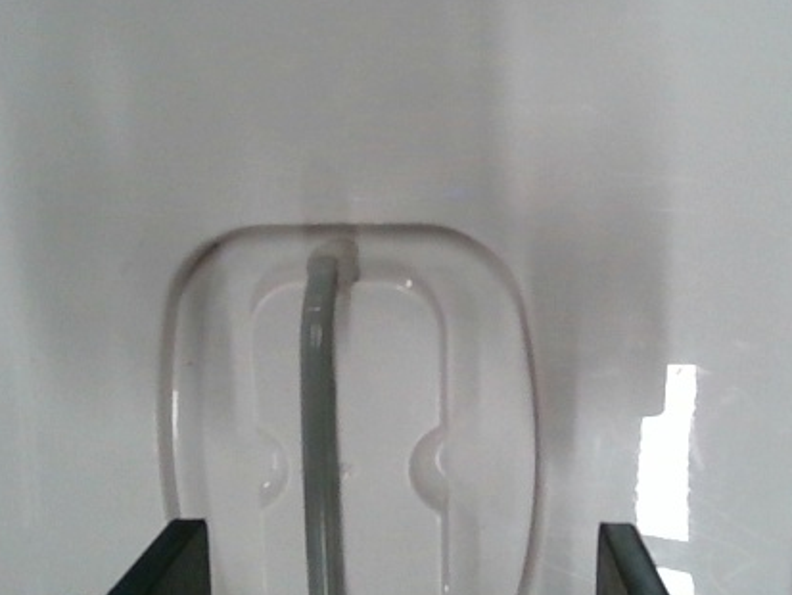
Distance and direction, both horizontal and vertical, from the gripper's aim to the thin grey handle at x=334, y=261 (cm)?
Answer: left 1.6 and up 6.8
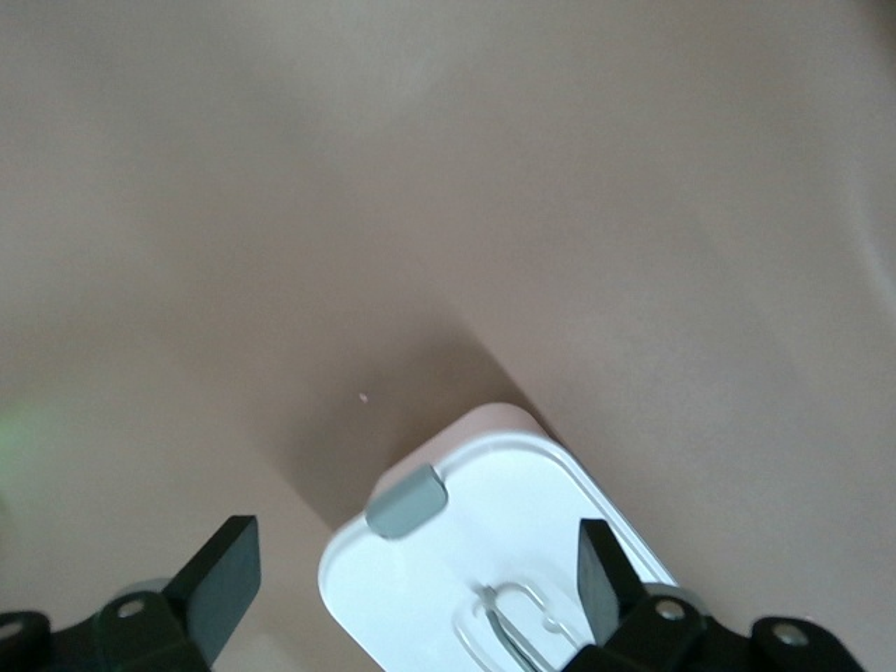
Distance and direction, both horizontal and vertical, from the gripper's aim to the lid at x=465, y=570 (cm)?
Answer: right 2.0 and down 13.8
